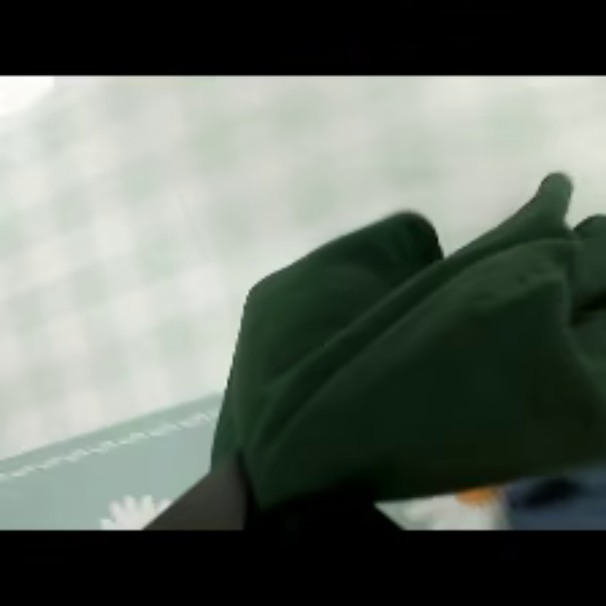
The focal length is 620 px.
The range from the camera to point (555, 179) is 46.3 centimetres.
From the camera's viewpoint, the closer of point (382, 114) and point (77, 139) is point (382, 114).
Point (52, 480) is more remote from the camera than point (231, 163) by 9.2 centimetres.
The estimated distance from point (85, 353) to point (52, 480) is 14.3 centimetres.
